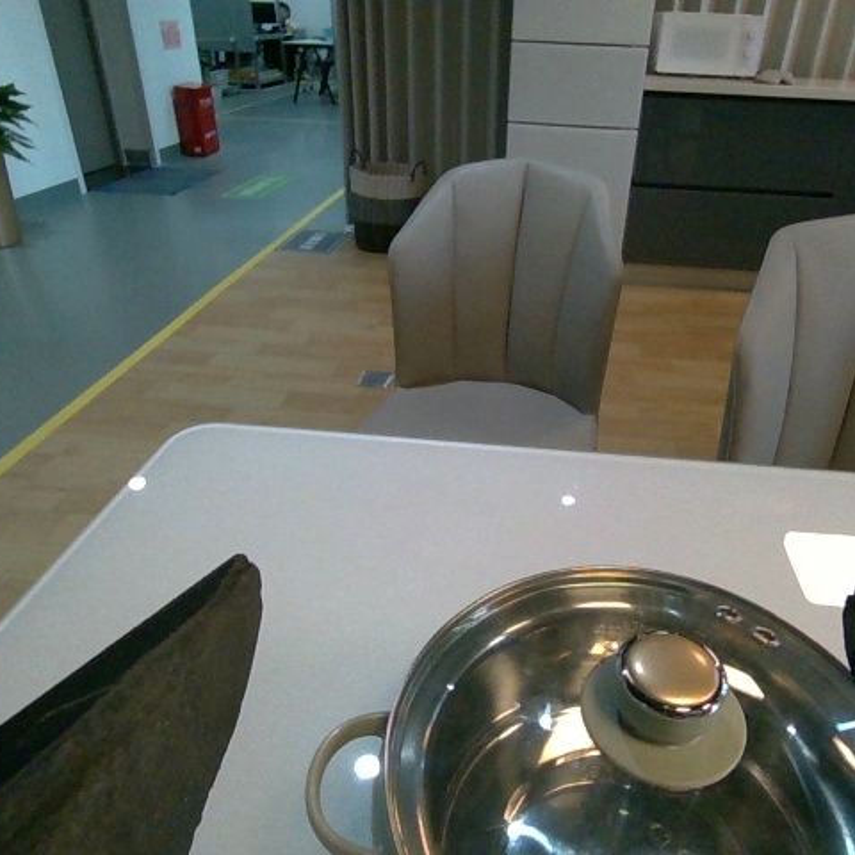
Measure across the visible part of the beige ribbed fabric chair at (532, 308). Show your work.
Physical size ≈ 46.1 cm
Edge pixels: (391, 287), (613, 321)
Size in the image = √((613 − 391)² + (321 − 287)²) = 225 px
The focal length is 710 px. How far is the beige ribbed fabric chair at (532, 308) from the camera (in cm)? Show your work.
Depth = focal length × physical size / size in the image = 710 × 46.1 / 225 = 145.5 cm
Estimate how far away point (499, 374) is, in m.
1.640
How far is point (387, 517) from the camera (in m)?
0.701
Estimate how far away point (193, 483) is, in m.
0.738
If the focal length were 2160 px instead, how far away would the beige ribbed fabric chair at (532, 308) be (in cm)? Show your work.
Depth = focal length × physical size / size in the image = 2160 × 46.1 / 225 = 442.6 cm
